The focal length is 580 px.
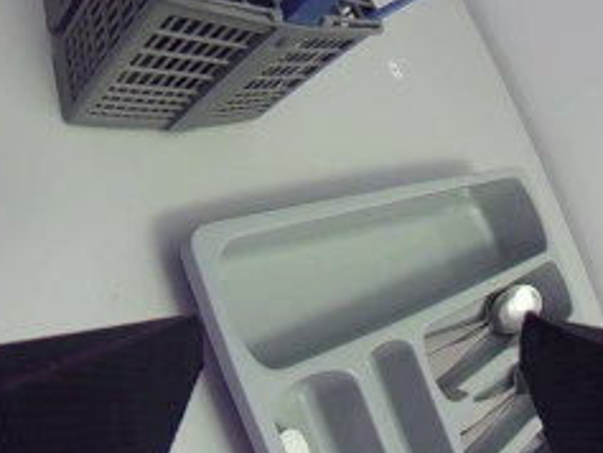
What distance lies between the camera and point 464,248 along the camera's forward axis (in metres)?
0.505

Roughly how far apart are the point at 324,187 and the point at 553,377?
0.330 m

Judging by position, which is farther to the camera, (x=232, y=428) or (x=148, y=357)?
(x=232, y=428)

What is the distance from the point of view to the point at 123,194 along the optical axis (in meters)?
0.307

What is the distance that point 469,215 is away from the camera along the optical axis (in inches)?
20.88

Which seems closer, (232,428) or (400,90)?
(232,428)

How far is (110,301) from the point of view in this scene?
280 millimetres

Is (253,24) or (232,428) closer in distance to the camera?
(253,24)

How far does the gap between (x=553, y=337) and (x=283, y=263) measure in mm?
274

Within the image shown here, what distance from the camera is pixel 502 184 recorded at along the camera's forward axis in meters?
0.503

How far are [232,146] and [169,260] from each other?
97 millimetres

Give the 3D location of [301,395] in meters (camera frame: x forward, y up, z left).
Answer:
(0.324, -0.097, 0.001)

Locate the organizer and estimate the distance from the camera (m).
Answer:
[344,296], 0.386 m

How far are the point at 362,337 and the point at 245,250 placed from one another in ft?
0.274

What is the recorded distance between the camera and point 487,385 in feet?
1.367

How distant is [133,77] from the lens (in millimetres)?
272

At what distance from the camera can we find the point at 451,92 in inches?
24.12

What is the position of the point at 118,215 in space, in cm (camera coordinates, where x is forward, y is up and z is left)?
(30.1, 0.5, 9.9)
